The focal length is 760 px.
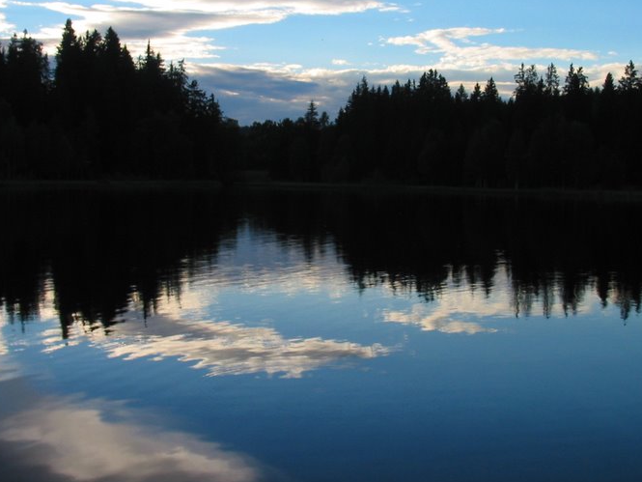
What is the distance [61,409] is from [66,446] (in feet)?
5.85

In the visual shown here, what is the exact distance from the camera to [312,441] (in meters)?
11.1

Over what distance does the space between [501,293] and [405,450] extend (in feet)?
49.7

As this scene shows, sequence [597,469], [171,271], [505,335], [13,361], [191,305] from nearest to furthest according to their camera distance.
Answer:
[597,469]
[13,361]
[505,335]
[191,305]
[171,271]

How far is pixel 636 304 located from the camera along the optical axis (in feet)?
76.3

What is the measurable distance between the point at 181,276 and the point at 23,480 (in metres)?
18.2

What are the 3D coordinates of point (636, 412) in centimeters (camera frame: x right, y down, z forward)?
(531, 289, 1278)

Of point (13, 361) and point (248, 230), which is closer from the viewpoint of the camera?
point (13, 361)

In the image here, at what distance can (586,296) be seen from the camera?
24.7 metres

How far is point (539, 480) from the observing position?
986 cm

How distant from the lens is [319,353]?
16685 mm

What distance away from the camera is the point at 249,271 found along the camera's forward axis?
97.9ft

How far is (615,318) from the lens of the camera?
21.1 metres

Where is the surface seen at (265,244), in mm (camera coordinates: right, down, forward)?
(-2882, 202, 39992)

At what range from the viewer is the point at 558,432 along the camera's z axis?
11719 millimetres

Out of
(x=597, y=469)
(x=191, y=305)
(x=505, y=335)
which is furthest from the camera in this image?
(x=191, y=305)

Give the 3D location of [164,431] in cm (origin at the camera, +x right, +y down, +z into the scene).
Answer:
(-232, 282, 1153)

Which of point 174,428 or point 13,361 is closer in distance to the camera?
point 174,428

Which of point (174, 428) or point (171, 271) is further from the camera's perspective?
point (171, 271)

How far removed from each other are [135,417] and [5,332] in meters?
7.41

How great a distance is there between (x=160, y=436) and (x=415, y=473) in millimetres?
3808

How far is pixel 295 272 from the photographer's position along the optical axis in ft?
97.4

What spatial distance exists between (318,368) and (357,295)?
9244 mm
